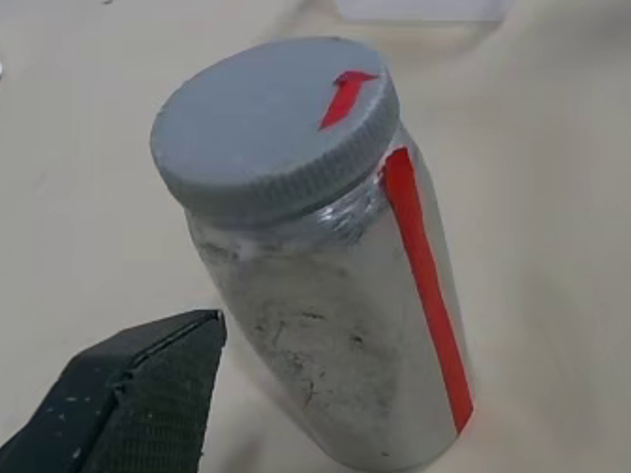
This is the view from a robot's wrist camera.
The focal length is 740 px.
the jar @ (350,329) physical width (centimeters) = 4.6
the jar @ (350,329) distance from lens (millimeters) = 149
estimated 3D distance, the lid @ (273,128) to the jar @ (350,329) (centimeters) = 4.3
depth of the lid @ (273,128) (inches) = 5.1
